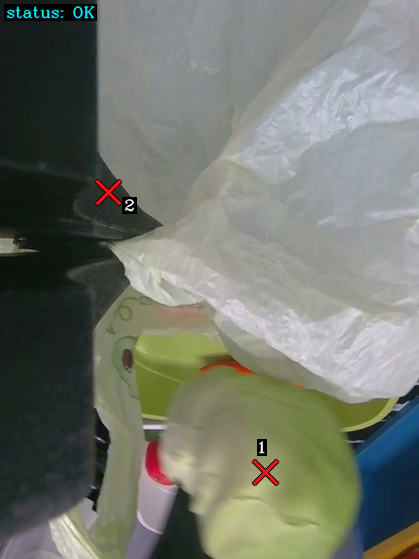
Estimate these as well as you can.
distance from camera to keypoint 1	15.7 centimetres
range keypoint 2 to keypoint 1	12.9 centimetres
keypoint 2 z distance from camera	8.4 centimetres
